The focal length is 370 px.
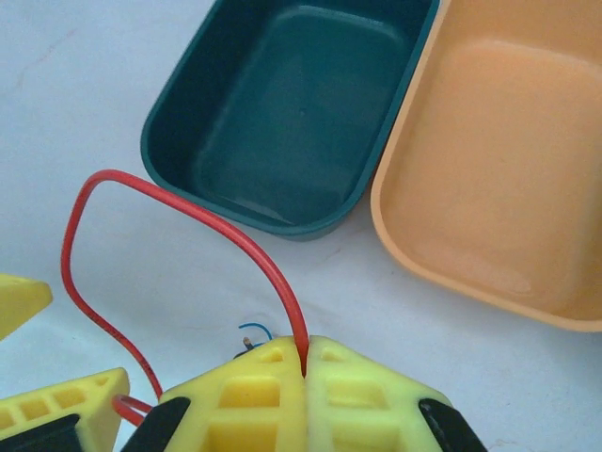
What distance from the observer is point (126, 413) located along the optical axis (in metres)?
0.149

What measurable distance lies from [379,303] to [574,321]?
11.5 cm

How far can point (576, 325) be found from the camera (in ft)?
0.629

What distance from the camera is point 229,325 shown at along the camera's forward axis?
0.913ft

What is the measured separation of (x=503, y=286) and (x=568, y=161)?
111 mm

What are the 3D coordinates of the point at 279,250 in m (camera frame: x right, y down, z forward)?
(-0.015, 0.020, 0.290)

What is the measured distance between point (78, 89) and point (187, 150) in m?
0.158

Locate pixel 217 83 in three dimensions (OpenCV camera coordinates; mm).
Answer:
(-70, -122, 316)

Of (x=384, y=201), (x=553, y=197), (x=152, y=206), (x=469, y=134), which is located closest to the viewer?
(x=384, y=201)

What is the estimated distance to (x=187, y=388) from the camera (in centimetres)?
6.8

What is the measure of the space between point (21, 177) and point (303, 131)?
267mm

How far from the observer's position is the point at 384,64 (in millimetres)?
323

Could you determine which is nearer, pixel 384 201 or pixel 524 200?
pixel 384 201

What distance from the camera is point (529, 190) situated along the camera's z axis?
275mm

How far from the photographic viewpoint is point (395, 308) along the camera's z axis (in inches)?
10.49

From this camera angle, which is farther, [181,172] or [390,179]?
[181,172]

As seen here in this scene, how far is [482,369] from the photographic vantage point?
0.813 ft

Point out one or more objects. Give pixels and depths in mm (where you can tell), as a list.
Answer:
- orange plastic bin (508, 160): 284 mm
- thin red wire (180, 201)
- teal plastic bin (283, 113): 323 mm
